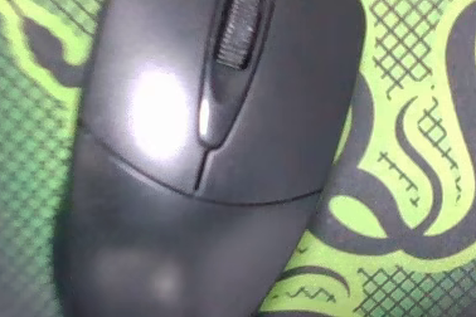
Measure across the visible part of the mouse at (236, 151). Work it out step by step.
Actual size ≈ 5.6 cm
Opposite edges: (78, 111), (327, 175)
Size in the image = sqrt((327 - 78)^2 + (175 - 111)^2) = 257 px
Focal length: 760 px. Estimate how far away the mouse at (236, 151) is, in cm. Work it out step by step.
Depth = focal length * actual size / size in the image = 760 * 5.6 / 257 = 16.6 cm
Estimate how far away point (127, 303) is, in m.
0.174
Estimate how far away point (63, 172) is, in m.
0.196
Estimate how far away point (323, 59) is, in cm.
16.5
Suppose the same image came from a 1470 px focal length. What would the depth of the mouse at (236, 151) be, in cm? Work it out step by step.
Depth = focal length * actual size / size in the image = 1470 * 5.6 / 257 = 32.0 cm
